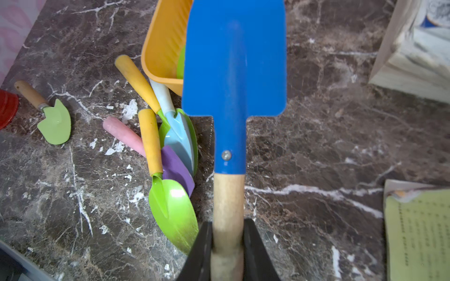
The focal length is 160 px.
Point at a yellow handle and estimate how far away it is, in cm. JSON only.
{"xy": [125, 65], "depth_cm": 24.4}
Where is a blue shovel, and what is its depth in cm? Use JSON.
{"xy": [235, 63], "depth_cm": 9.1}
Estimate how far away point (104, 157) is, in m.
0.28
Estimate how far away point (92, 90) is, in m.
0.33
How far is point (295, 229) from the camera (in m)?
0.18
